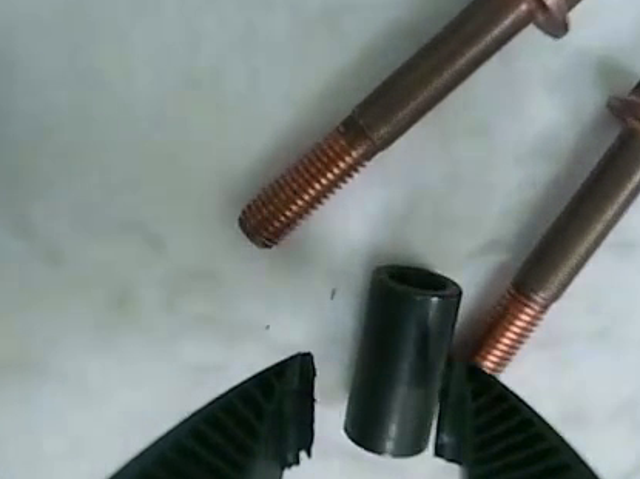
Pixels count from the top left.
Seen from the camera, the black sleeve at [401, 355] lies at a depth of 5.1 inches.
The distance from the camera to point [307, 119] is 5.4 inches.
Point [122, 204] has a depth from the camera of 5.4 inches.
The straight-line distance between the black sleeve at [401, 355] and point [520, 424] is 1.2 inches.
